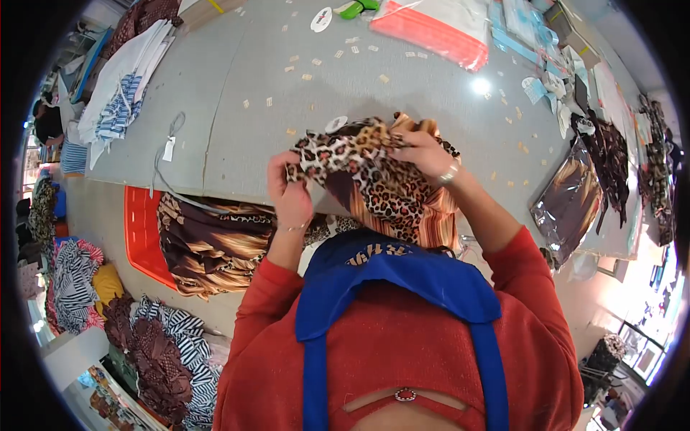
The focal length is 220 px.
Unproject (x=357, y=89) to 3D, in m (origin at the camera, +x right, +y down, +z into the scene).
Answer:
(0.011, -0.304, 0.452)

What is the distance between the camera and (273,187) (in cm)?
29.2

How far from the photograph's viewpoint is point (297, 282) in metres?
0.337

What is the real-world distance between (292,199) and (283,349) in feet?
0.644

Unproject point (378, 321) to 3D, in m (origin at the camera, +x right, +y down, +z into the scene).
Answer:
(0.025, 0.100, 0.199)

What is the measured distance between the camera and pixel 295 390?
0.148m

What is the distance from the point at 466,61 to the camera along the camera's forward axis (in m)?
0.420

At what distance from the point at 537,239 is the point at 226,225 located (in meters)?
0.904

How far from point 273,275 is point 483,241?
346mm

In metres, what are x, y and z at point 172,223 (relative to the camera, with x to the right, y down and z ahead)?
(-0.574, 0.014, 0.533)

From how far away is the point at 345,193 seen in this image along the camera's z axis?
350mm

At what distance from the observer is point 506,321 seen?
161 millimetres

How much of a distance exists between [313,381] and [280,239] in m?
0.218

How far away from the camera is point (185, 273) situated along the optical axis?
0.616m

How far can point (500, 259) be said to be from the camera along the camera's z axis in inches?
11.93

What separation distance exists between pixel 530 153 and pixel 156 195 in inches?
51.49

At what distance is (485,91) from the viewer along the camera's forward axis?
43.4cm
